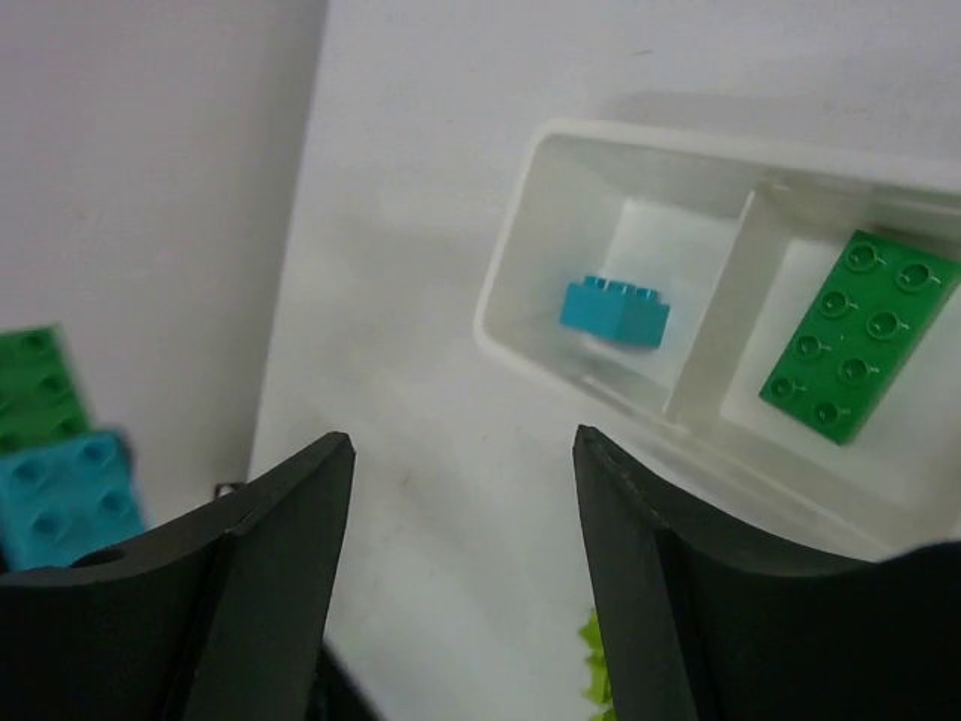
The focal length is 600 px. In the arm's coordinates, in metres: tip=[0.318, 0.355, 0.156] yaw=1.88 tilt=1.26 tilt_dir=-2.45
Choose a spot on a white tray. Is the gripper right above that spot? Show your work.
White tray: at (520, 284)
Spot straight below the gripper: (643, 451)
Offset right in the picture ≈ -0.061 m
Offset up in the picture ≈ 0.076 m
Picture right, in the arm's axes = (cos(yaw), sin(yaw)) = (cos(1.88), sin(1.88)) = (-0.304, 0.953)
Picture up, in the arm's axes = (-sin(yaw), cos(yaw)) = (-0.953, -0.304)
Move = offset right · picture right + offset up · picture up = -0.061 · (-0.304, 0.953) + 0.076 · (-0.953, -0.304) = (-0.054, -0.081) m
Goal = tip + move = (0.318, 0.355) + (-0.054, -0.081) = (0.264, 0.274) m
Distance to move = √((-0.054)² + (-0.081)²) = 0.097 m
Lined up (within 0.02 m)? 0.097 ≥ 0.02, so no
